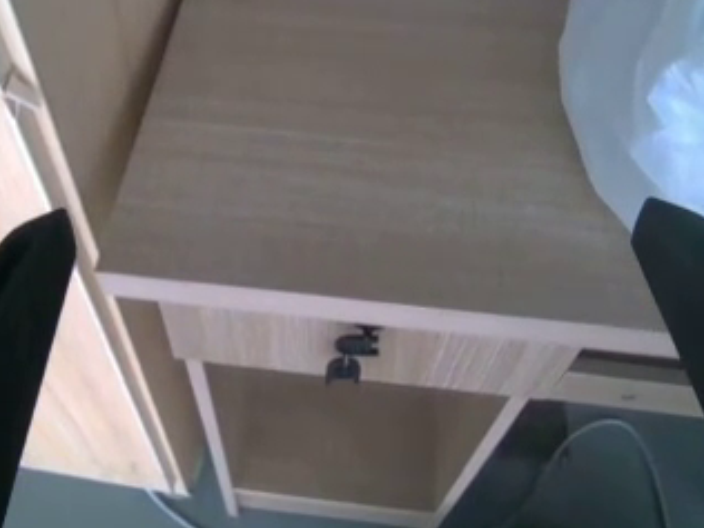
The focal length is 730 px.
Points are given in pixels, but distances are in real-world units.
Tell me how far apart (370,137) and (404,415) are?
56.8 centimetres

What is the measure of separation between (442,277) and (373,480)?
0.580 metres

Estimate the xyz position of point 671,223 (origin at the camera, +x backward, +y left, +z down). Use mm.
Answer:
(-123, -51, -6)

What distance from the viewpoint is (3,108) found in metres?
0.366

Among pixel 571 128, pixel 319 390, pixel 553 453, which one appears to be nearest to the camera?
pixel 571 128

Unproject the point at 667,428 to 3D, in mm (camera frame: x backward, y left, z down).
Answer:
(-1147, -471, 248)

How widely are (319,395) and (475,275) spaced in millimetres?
576

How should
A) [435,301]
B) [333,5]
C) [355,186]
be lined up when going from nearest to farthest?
[435,301] → [355,186] → [333,5]

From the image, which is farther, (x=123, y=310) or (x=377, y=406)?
(x=377, y=406)

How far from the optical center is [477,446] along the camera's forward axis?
70.8 centimetres

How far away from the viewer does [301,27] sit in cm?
55.4

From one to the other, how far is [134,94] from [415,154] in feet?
0.686

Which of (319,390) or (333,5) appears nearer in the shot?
(333,5)

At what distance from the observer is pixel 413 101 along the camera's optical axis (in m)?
0.522

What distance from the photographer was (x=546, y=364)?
51.6cm

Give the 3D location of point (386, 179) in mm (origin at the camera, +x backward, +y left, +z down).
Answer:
(-480, -22, -55)

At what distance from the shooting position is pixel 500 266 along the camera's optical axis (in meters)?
0.449

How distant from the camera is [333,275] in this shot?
43.4 cm

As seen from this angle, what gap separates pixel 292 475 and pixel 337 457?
2.46 inches

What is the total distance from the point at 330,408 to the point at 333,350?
0.498 meters

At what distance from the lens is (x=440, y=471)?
91.3 centimetres

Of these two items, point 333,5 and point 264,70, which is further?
point 333,5

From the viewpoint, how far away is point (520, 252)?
456mm
